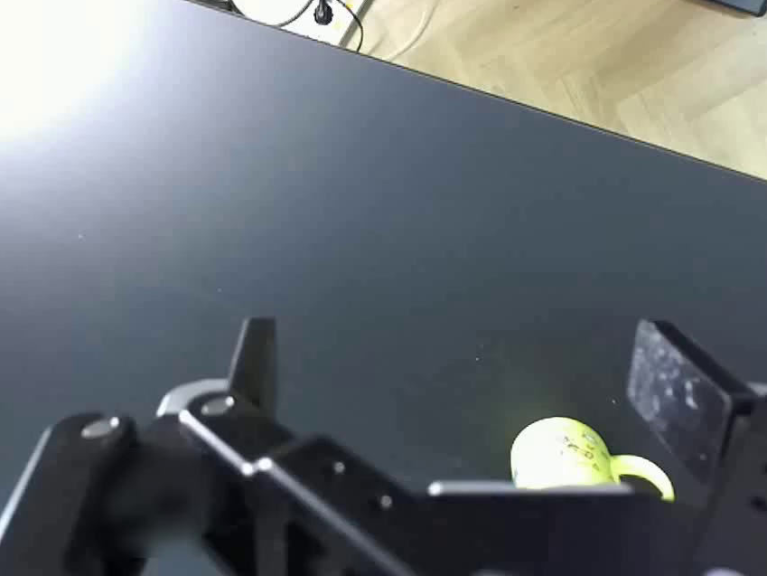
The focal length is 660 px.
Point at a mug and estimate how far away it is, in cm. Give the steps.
Pixel: (562, 457)
Endpoints: (511, 450), (650, 461)
Size in pixels = √((650 − 511)² + (461 − 450)²) = 139 px
Real size ≈ 11.4 cm
Distance from the camera = focal length × real size / size in pixels = 660 × 11.4 / 139 = 54.1 cm
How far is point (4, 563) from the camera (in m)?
0.08
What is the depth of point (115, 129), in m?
0.57
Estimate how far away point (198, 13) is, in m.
0.53
